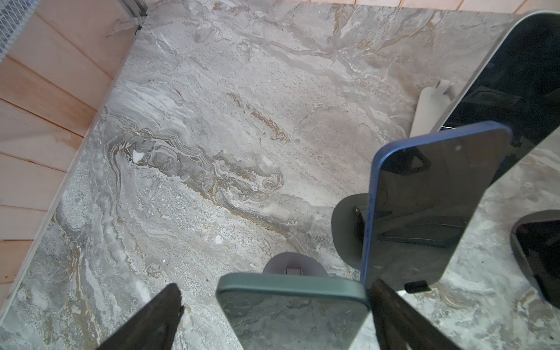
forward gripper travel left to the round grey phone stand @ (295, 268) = 101 mm.
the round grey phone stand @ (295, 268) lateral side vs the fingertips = Right.
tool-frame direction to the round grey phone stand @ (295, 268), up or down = Down.
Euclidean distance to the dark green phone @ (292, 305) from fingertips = 11 mm.
